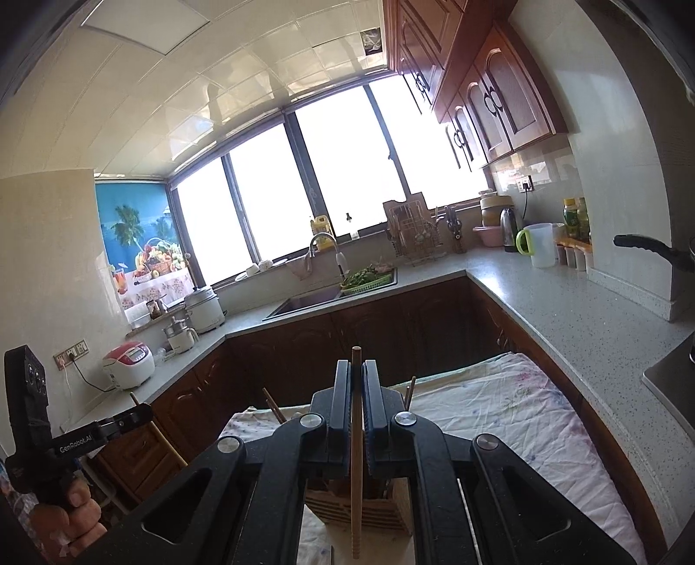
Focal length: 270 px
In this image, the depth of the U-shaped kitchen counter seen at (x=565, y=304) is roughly 0.55m.
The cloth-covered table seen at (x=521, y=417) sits 0.37m from the camera.
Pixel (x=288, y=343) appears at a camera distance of 1.46m.
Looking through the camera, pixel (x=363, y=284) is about 1.46m away.
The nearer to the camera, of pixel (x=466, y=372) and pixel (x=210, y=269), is pixel (x=466, y=372).
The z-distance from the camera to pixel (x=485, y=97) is 0.74m.
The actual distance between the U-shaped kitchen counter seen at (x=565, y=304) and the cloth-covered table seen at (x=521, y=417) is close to 0.38m.
